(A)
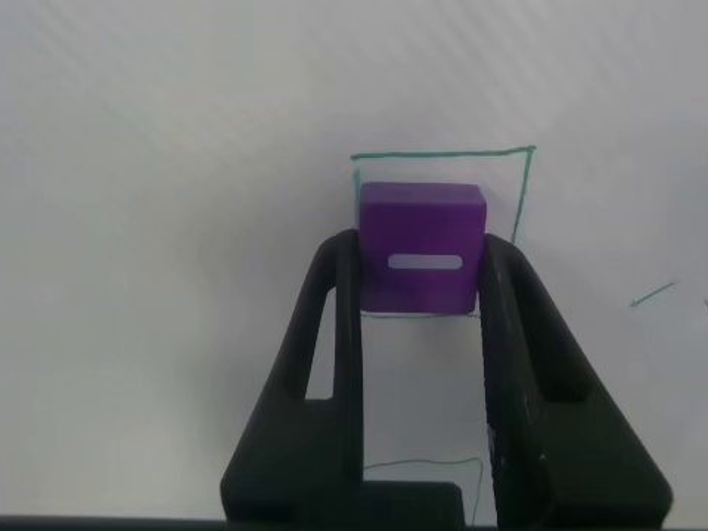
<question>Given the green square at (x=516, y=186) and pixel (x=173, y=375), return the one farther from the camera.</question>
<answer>pixel (x=173, y=375)</answer>
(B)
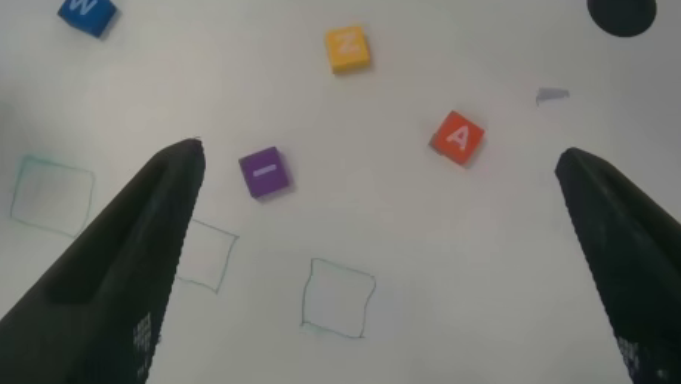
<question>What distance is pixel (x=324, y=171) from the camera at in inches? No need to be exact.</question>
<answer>15 in</answer>
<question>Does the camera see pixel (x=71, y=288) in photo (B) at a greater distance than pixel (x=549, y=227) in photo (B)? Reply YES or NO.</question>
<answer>NO</answer>
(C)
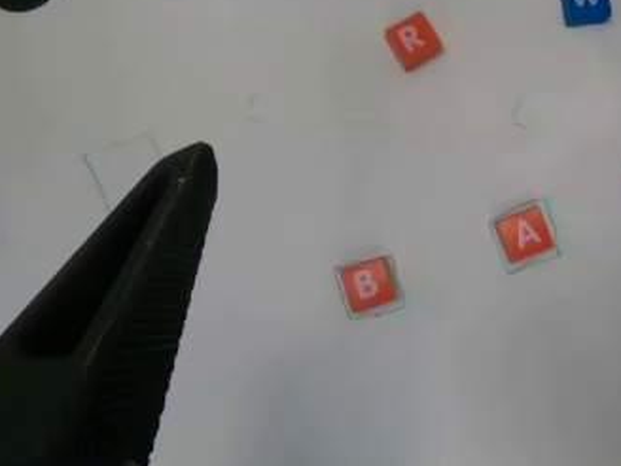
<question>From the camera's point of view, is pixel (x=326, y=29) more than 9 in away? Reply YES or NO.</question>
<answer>YES</answer>
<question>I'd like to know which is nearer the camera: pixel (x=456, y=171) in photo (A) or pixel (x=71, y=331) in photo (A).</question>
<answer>pixel (x=456, y=171) in photo (A)</answer>
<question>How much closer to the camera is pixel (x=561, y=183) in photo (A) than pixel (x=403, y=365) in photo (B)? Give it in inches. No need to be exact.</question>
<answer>9 in</answer>
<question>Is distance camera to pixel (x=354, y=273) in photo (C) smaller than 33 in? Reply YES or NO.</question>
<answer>YES</answer>
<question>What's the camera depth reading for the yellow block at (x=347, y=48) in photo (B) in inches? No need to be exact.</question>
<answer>14 in</answer>
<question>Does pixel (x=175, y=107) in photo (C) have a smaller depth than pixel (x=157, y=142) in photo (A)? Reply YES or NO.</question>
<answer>NO</answer>
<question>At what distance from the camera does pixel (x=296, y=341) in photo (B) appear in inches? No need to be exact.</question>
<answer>14 in</answer>
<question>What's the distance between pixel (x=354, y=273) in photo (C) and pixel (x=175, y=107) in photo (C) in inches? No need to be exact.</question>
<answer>7 in</answer>
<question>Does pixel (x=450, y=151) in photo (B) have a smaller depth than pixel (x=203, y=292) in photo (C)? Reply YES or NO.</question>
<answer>YES</answer>
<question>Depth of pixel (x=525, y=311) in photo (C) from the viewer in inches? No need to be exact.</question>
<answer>16 in</answer>
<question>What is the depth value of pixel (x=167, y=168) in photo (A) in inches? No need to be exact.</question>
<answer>5 in</answer>
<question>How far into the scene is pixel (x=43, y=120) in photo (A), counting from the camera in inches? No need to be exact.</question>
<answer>5 in</answer>
